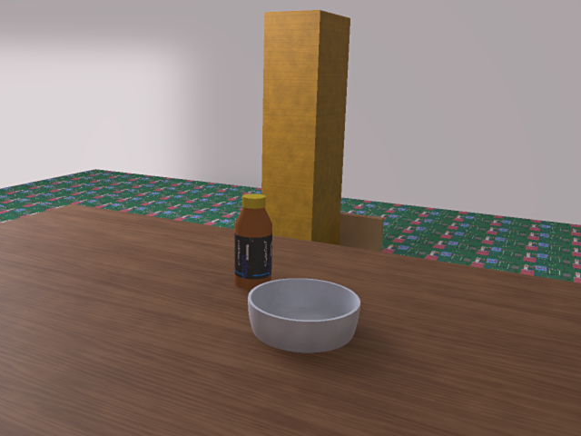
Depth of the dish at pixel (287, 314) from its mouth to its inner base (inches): 1.3 inches
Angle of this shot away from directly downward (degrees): 76°
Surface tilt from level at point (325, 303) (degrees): 78°
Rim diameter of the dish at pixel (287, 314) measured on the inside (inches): 4.5 inches
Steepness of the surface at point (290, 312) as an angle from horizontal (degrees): 1°
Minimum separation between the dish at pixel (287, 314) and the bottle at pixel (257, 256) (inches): 2.5 inches
